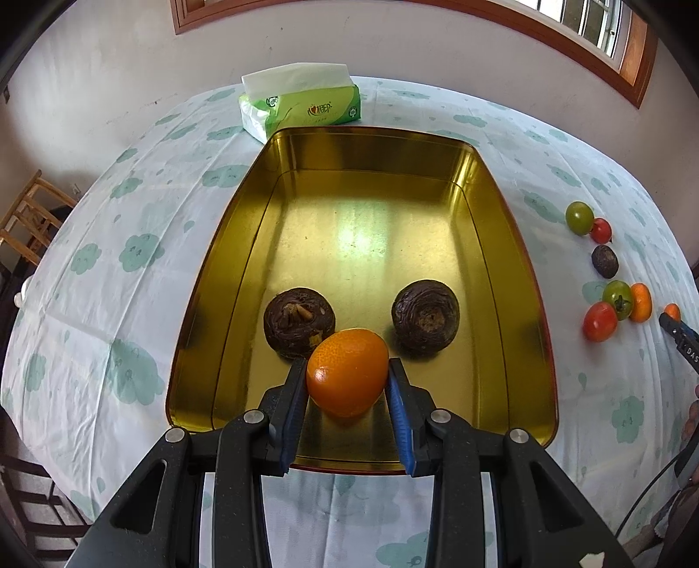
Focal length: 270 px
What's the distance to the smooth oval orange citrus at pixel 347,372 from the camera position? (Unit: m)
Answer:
Looks like 0.101 m.
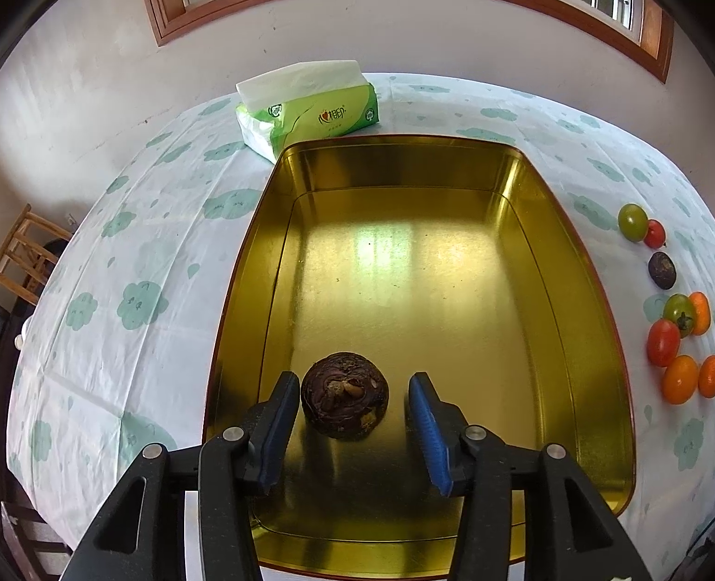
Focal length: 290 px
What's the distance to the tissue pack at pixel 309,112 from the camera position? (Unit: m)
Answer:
Looks like 0.232 m.
